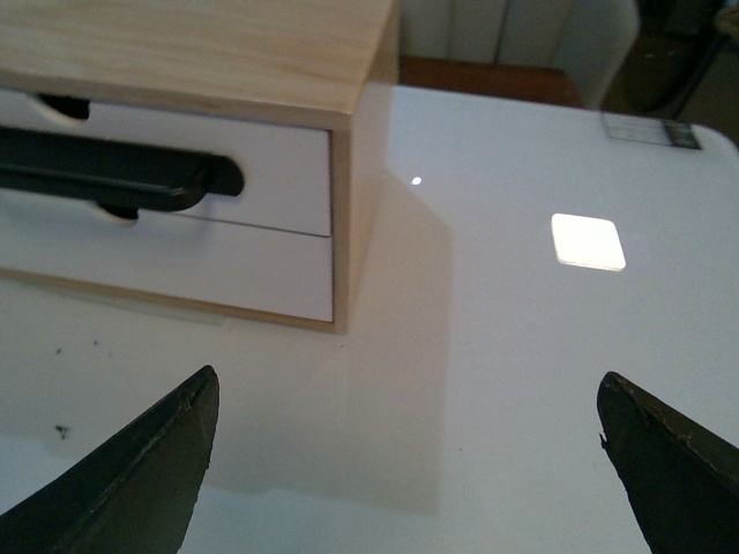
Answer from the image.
If the handle had to be moved to sit on the centre marker, should it go left or right?
1. right
2. left
1
If a spotlight crossed the photo starting at the left edge, would it light the handle before or after lighting the centre?
1. before
2. after
1
